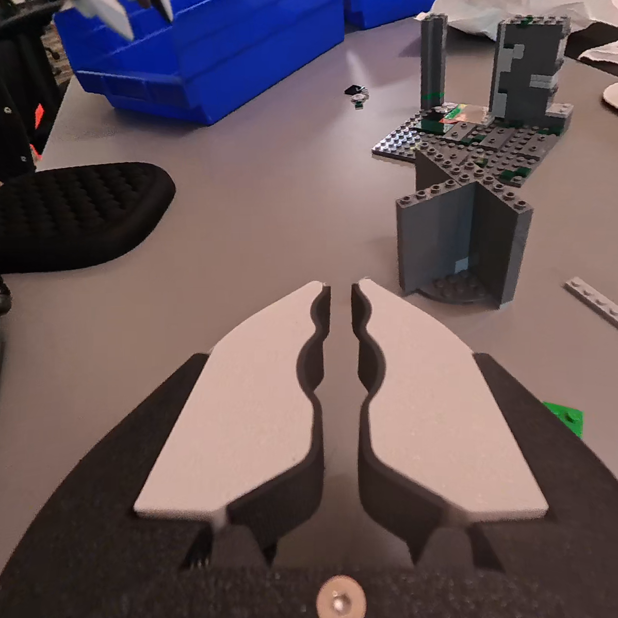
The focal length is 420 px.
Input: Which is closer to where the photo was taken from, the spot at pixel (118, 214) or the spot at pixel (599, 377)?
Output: The spot at pixel (599, 377).
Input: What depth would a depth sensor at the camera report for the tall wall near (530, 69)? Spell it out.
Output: Thirty centimetres.
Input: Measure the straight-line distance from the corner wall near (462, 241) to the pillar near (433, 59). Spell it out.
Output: Twenty-two centimetres.
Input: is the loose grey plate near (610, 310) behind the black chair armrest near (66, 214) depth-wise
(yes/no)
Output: No.
